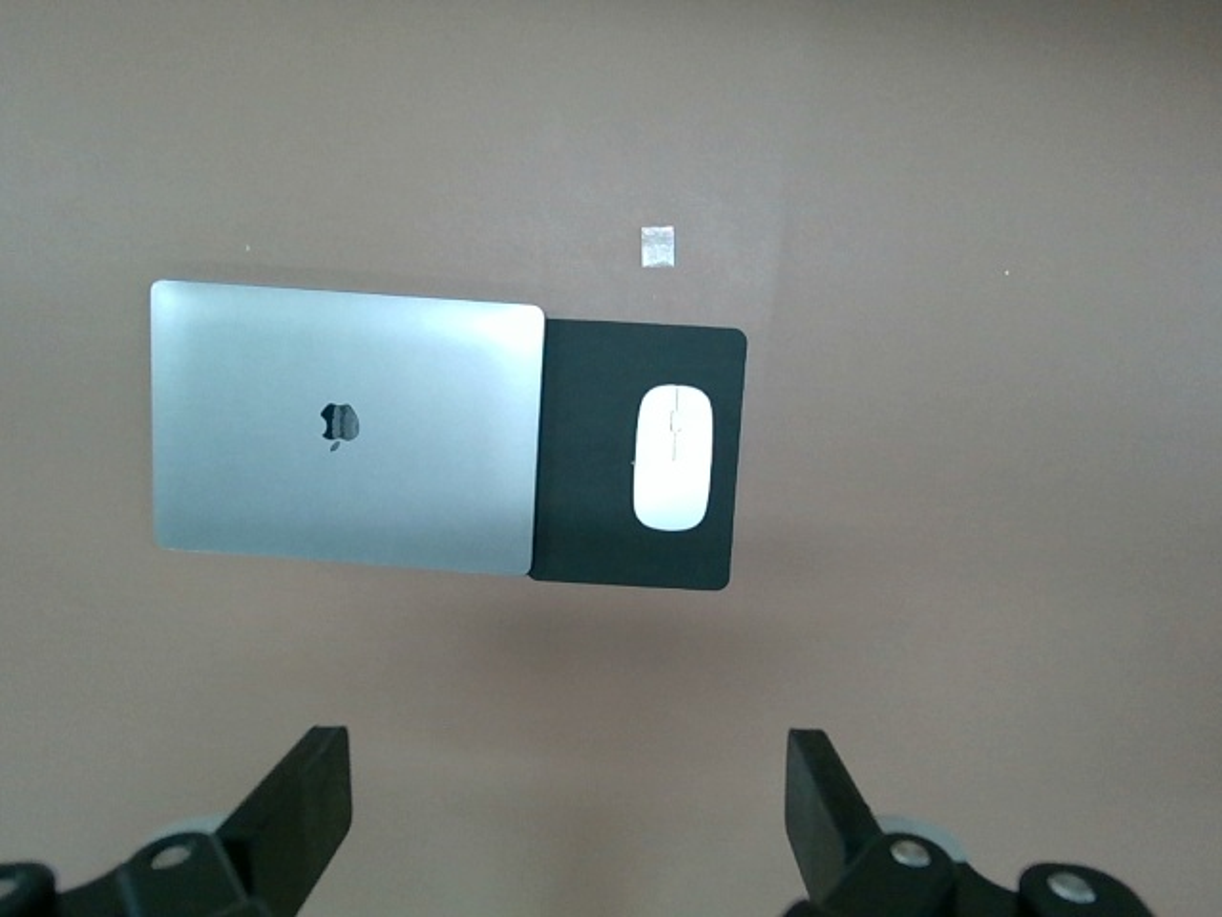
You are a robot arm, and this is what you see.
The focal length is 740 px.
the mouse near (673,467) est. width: 6 cm
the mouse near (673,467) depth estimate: 58 cm
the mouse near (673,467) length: 12 cm
